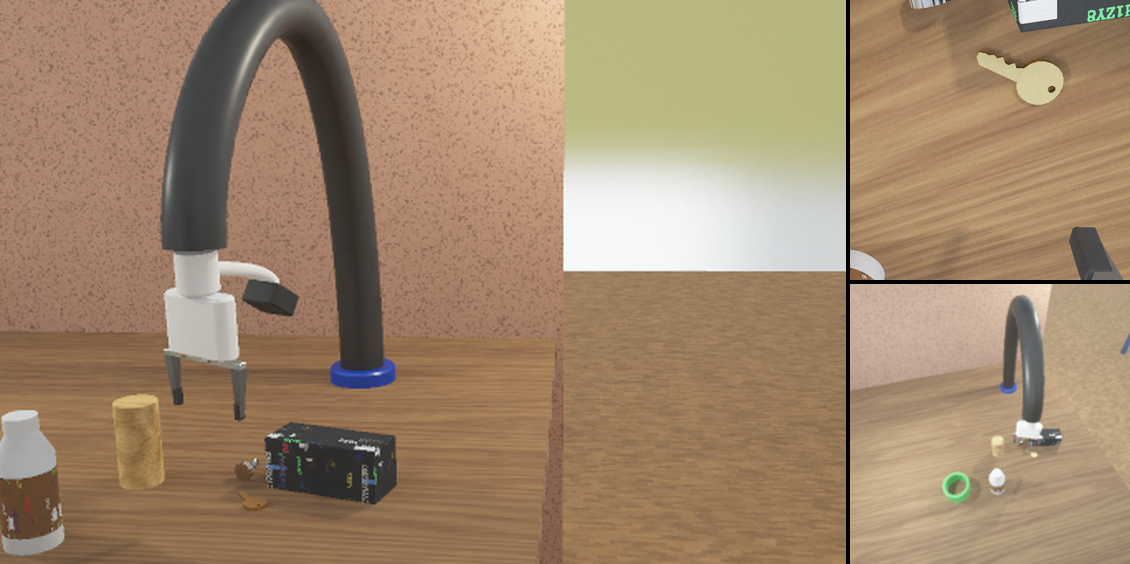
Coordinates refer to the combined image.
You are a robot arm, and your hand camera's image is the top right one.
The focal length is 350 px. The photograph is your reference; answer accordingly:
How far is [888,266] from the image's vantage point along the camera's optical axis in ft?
0.859

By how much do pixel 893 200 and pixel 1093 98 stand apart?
13.7cm

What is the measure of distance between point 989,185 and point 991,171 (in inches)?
0.45

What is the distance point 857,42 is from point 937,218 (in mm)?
124

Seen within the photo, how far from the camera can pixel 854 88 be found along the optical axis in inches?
7.30

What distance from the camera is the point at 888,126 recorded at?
19.9 cm

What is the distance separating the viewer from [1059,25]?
0.120 metres

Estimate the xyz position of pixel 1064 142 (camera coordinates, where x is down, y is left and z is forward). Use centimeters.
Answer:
(0.2, -4.3, 20.9)

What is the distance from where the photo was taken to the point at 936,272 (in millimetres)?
267

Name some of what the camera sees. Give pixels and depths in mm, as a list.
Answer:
- key (1027,77): 183 mm

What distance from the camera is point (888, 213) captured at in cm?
23.4

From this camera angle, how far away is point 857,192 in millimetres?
223

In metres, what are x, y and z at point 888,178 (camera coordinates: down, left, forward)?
(0.024, 0.063, 0.218)

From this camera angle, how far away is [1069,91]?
0.631ft
